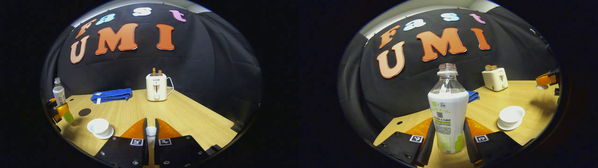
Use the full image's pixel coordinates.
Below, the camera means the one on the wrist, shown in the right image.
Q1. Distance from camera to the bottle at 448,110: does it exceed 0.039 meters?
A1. yes

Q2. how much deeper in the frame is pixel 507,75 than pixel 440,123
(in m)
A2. 0.542

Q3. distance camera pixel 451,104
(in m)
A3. 0.082

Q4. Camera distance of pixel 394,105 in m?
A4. 0.476

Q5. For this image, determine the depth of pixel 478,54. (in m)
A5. 0.564

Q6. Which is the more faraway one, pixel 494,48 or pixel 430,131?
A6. pixel 494,48

